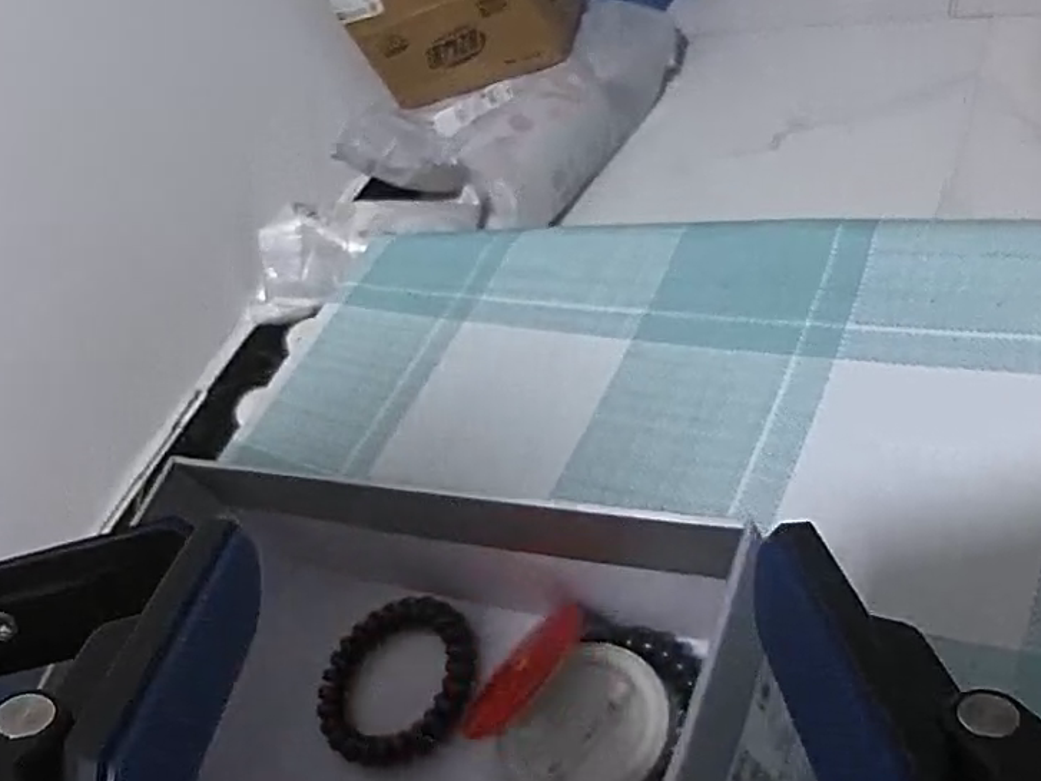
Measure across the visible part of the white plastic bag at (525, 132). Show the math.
Real span ~ 40.7 cm
Endpoints: (411, 189), (680, 56)
Span in the image = sqrt((680 - 411)**2 + (189 - 56)**2) = 300 px
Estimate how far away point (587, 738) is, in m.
0.184
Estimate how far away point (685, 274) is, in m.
0.295
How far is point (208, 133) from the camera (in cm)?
107.7
